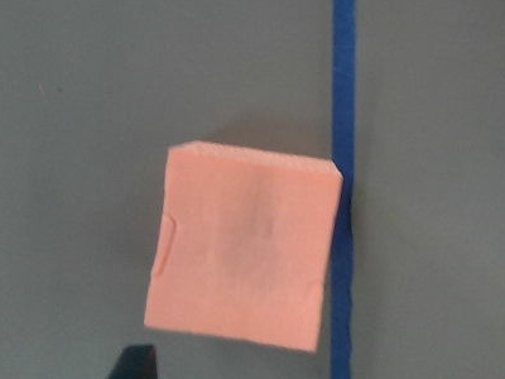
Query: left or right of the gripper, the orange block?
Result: Left.
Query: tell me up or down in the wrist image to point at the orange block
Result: Up.
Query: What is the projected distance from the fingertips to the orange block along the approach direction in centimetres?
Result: 3.8 centimeters.
